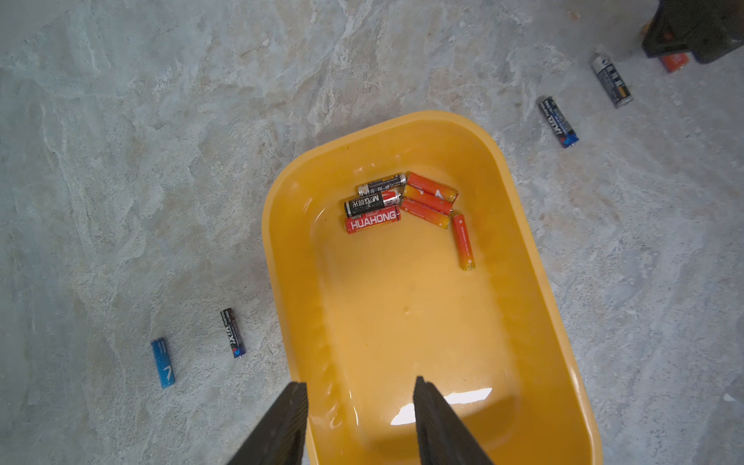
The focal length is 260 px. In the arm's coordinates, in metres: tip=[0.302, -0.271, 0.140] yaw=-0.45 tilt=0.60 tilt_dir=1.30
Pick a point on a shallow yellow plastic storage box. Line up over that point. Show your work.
Shallow yellow plastic storage box: at (386, 315)
Going straight down, the gripper lands at: (381, 324)
Offset right in the picture ≈ 0.005 m
Offset up in the picture ≈ 0.007 m
Picture right, in the arm's axes = (cos(yaw), sin(yaw)) = (cos(-0.45), sin(-0.45)) = (0.900, -0.435)
Picture up, in the arm's axes = (-sin(yaw), cos(yaw)) = (0.435, 0.900)
Move = offset right · picture right + offset up · picture up = 0.005 · (0.900, -0.435) + 0.007 · (0.435, 0.900) = (0.008, 0.004) m
Target = tip + move = (0.302, -0.271) + (0.008, 0.004) = (0.310, -0.267) m
Length of the move = √(0.008² + 0.004²) = 0.009 m
Lined up to begin with (within 0.02 m)? 0.009 < 0.02, so yes
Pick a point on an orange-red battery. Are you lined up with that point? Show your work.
Orange-red battery: at (409, 205)
Going straight down, the gripper lands at: (381, 324)
Offset right in the picture ≈ 0.025 m
Offset up in the picture ≈ 0.092 m
Picture right, in the arm's axes = (cos(yaw), sin(yaw)) = (cos(-0.45), sin(-0.45)) = (0.900, -0.435)
Picture up, in the arm's axes = (-sin(yaw), cos(yaw)) = (0.435, 0.900)
Move = offset right · picture right + offset up · picture up = 0.025 · (0.900, -0.435) + 0.092 · (0.435, 0.900) = (0.063, 0.072) m
Target = tip + move = (0.302, -0.271) + (0.063, 0.072) = (0.365, -0.199) m
Length of the move = √(0.063² + 0.072²) = 0.096 m
Lined up (within 0.02 m)? 0.096 ≥ 0.02, so no
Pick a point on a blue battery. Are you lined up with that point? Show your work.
Blue battery: at (159, 344)
Going straight down, the gripper lands at: (381, 324)
Offset right in the picture ≈ -0.205 m
Offset up in the picture ≈ -0.021 m
Picture right, in the arm's axes = (cos(yaw), sin(yaw)) = (cos(-0.45), sin(-0.45)) = (0.900, -0.435)
Picture up, in the arm's axes = (-sin(yaw), cos(yaw)) = (0.435, 0.900)
Move = offset right · picture right + offset up · picture up = -0.205 · (0.900, -0.435) + (-0.021) · (0.435, 0.900) = (-0.194, 0.070) m
Target = tip + move = (0.302, -0.271) + (-0.194, 0.070) = (0.108, -0.201) m
Length of the move = √((-0.194)² + 0.070²) = 0.206 m
Lined up (within 0.02 m)? 0.206 ≥ 0.02, so no
